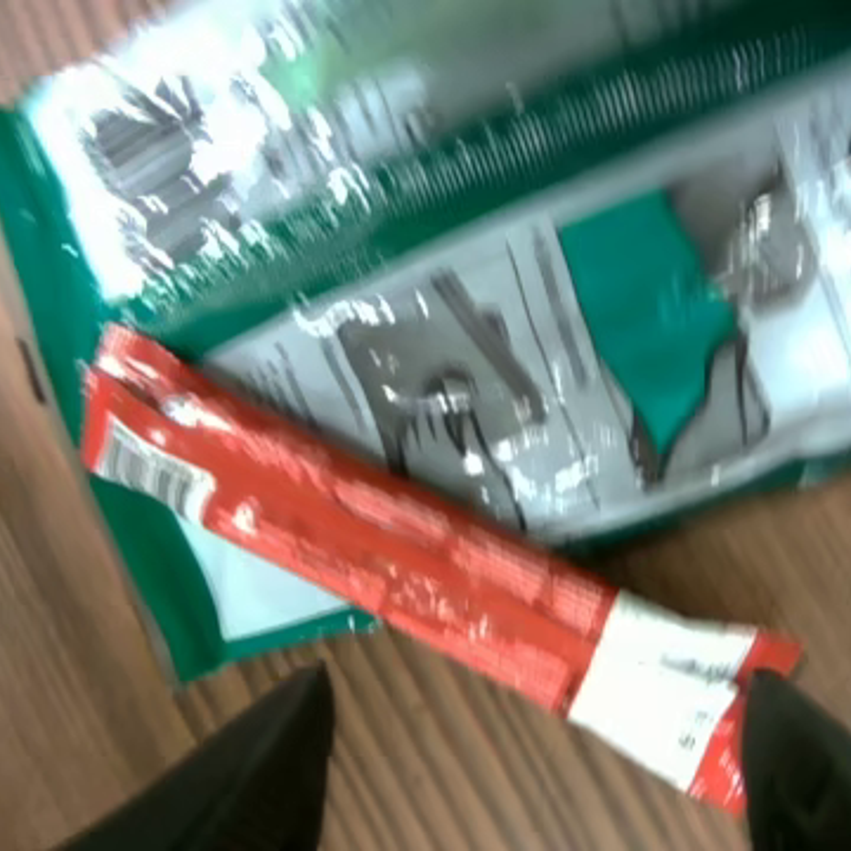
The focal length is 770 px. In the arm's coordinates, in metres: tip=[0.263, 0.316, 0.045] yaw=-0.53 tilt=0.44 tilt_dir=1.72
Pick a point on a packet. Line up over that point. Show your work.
Packet: at (641, 672)
Spot straight below the gripper: (600, 606)
Error right in the picture ≈ 0.008 m
Error up in the picture ≈ -0.012 m
Picture right, in the arm's axes = (cos(yaw), sin(yaw)) = (cos(-0.53), sin(-0.53)) = (0.863, -0.506)
Picture up, in the arm's axes = (-sin(yaw), cos(yaw)) = (0.506, 0.863)
Move = error right × picture right + error up × picture up = 0.008 × (0.863, -0.506) + (-0.012) × (0.506, 0.863) = (0.001, -0.014) m
New position = tip + move = (0.263, 0.316) + (0.001, -0.014) = (0.264, 0.302) m
Length of the move = √(0.001² + (-0.014)²) = 0.014 m
Already lined up (within 0.02 m)? 0.014 < 0.02, so yes
